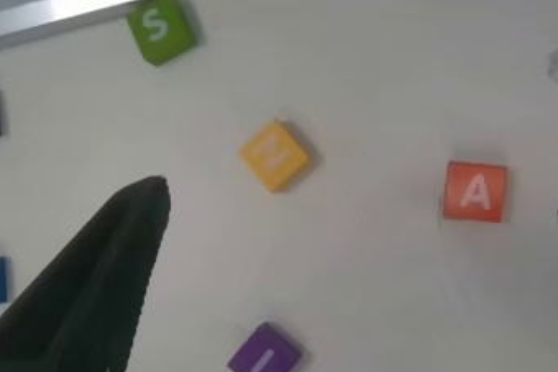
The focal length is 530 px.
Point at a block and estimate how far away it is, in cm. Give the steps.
Location: (475, 194)
Edges: (444, 189), (505, 195)
Size in the image = √((505 − 444)² + (195 − 189)²) = 61 px
Actual size ≈ 3.1 cm
Depth = focal length × actual size / size in the image = 530 × 3.1 / 61 = 26.9 cm
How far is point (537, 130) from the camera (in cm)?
28.7
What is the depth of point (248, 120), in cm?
31.2
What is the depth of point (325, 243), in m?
0.306
